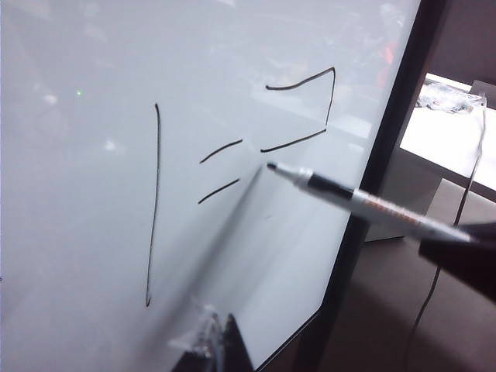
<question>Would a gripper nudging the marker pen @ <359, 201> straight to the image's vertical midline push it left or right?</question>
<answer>left</answer>
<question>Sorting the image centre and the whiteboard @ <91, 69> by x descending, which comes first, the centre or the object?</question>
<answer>the centre</answer>
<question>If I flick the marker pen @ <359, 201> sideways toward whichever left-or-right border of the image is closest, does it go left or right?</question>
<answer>right</answer>
